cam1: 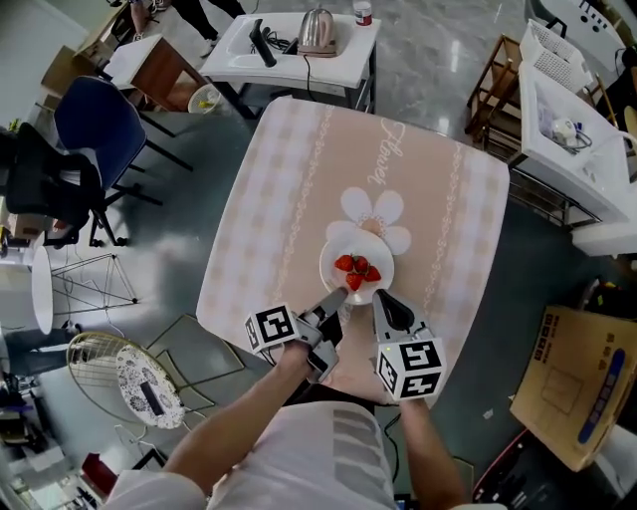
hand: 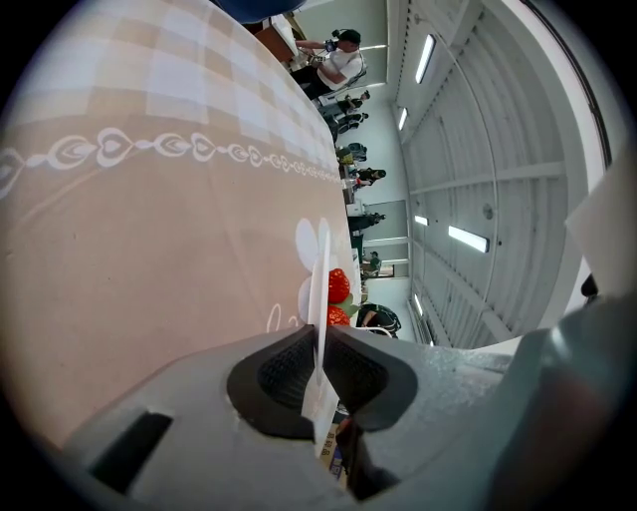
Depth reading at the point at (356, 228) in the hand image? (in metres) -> About 4.17 m from the camera.
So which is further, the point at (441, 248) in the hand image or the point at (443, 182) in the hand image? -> Farther: the point at (441, 248) in the hand image
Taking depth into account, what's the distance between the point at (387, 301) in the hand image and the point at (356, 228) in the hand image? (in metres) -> Close to 2.85 m.
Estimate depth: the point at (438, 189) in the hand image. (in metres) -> Looks like 2.97 m.
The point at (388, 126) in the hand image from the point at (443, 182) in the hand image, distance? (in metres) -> It's about 2.98 m.
